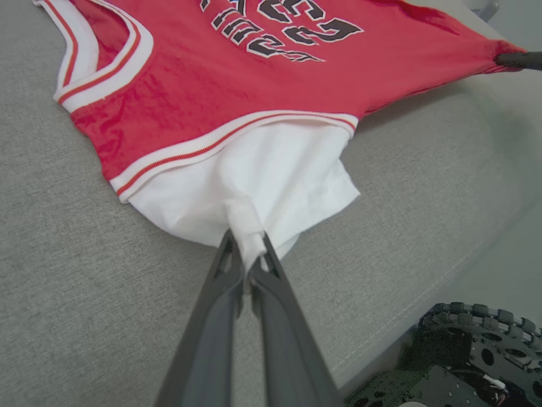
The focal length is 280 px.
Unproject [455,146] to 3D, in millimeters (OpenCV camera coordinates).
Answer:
(196, -61, 305)

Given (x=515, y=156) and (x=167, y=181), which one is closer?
(x=167, y=181)

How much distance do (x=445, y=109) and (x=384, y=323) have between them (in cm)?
26.5

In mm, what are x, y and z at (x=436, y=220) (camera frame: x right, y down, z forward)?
(143, 15, 246)

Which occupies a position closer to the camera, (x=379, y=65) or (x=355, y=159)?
(x=355, y=159)

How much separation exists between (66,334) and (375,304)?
18.4cm

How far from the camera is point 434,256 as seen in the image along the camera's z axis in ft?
0.742

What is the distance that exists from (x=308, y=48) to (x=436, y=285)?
0.771 ft

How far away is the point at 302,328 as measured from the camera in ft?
0.214

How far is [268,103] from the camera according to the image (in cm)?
21.3

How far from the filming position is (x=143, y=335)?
138 millimetres

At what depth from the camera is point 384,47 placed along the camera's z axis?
11.89 inches

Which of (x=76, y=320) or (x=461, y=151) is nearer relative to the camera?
(x=76, y=320)

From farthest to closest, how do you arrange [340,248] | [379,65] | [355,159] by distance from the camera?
[379,65] → [355,159] → [340,248]

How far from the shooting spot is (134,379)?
0.129m

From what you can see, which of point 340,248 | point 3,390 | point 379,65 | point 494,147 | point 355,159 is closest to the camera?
point 3,390

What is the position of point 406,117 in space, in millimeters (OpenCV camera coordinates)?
(138, -88, 294)

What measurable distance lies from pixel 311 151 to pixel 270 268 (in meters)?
0.102

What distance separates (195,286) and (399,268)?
149 millimetres

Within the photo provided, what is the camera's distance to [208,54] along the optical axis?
0.754 ft

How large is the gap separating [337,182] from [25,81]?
22.4cm

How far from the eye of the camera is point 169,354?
13.9 cm

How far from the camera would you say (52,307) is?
12.9 cm
